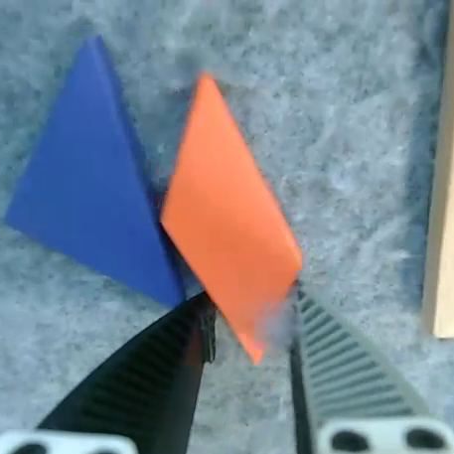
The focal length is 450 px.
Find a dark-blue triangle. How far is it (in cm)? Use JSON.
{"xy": [89, 190], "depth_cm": 10.5}
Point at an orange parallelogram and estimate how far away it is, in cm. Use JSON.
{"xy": [224, 209], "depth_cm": 10.4}
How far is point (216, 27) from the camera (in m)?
0.096
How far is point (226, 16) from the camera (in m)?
0.095
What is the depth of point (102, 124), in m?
0.099
